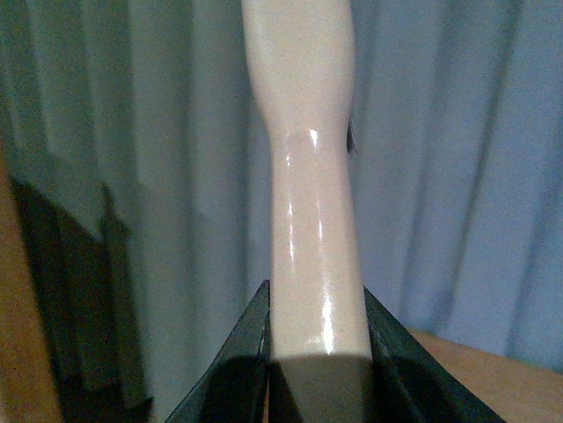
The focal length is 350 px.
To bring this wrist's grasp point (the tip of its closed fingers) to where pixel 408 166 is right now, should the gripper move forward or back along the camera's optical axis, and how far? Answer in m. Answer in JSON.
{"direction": "forward", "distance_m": 0.474}

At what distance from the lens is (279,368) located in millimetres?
76

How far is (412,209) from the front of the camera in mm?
587

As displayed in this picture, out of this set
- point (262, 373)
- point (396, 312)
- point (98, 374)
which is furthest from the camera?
point (98, 374)

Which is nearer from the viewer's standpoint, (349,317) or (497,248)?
(349,317)

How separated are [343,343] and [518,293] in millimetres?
606

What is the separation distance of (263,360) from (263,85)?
0.254 ft

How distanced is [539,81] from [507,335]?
0.393m

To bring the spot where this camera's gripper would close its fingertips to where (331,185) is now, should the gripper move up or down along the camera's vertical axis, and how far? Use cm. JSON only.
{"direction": "up", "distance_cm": 3.0}

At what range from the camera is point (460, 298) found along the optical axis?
0.581 m

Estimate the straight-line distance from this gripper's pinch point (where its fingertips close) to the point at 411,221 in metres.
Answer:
0.537

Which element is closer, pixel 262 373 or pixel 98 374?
pixel 262 373

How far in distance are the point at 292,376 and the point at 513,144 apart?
556 mm

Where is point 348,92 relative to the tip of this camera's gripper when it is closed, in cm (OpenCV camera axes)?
(1.3, -6.0, 0.7)

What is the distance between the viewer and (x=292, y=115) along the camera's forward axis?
3.92 inches

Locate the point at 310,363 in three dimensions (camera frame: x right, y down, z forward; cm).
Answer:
(0.6, 3.1, 7.3)

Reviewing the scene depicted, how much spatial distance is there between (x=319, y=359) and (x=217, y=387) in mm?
22

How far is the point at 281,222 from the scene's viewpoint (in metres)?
0.089

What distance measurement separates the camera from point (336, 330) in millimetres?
76

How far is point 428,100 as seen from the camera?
53.2 cm

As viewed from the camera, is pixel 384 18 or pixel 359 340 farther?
pixel 384 18

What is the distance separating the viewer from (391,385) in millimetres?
67

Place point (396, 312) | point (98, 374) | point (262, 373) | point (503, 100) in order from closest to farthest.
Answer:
point (262, 373) < point (503, 100) < point (396, 312) < point (98, 374)

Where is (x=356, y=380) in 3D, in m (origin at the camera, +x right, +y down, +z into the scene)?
(0.016, 0.034, 0.073)

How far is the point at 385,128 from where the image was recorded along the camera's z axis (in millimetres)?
568

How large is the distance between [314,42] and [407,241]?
21.67 inches

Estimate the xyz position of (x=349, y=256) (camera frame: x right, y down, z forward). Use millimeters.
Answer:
(16, 10, 84)
